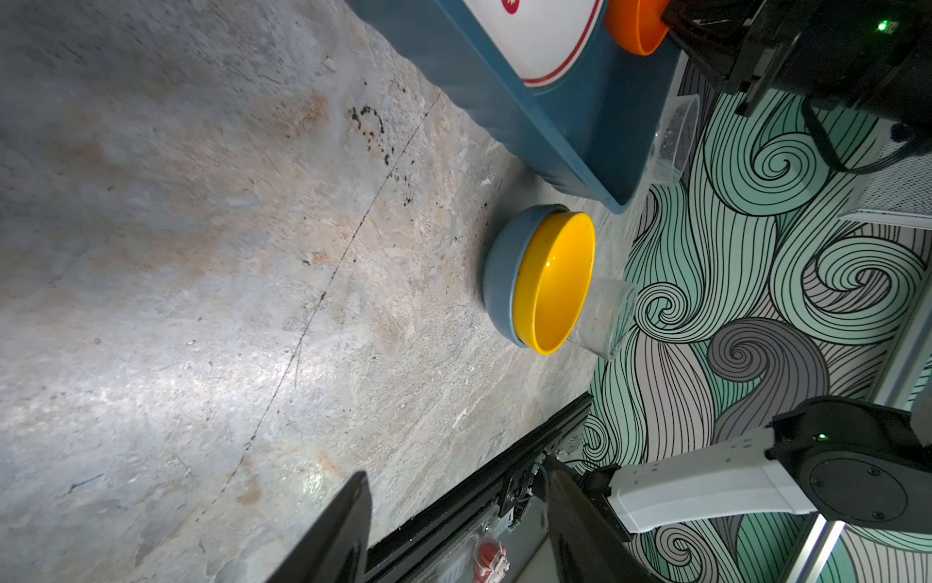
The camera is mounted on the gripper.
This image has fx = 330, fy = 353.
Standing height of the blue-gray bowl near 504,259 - 3.8 cm
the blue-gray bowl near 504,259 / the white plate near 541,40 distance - 12.8 cm
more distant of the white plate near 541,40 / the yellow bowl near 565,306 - the yellow bowl
